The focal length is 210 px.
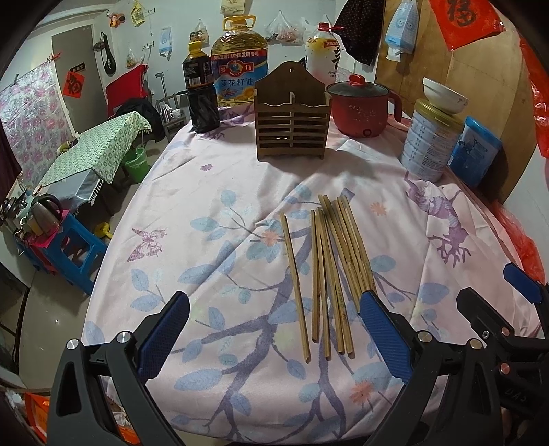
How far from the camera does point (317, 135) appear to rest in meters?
0.38

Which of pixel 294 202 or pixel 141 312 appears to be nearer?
pixel 141 312

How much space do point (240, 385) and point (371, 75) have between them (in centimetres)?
159.3

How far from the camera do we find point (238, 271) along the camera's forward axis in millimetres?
266

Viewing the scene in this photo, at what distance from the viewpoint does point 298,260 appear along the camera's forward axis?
0.28 metres

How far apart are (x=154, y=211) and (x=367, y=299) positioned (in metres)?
0.35

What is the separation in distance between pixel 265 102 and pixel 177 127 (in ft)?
7.41

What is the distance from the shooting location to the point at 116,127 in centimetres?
121.2

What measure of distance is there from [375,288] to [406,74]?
1.06 meters

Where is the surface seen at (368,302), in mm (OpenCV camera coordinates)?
(50, 37, 103)

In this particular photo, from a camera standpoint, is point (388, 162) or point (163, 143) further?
point (163, 143)

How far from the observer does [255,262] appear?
275 mm

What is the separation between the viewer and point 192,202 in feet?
1.12

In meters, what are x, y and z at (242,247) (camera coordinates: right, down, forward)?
(-0.047, 0.019, 0.289)

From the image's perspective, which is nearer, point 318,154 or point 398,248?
point 398,248

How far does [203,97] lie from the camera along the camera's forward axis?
440mm

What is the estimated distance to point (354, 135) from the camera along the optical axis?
0.48 meters

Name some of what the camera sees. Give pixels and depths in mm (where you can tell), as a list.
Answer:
- red pot (360, 106): 406 mm
- flowered cloth (219, 191): 360 mm
- tin (432, 144): 336 mm
- oil jug (240, 65): 435 mm
- bowl (444, 96)
- chopsticks (329, 270): 261 mm
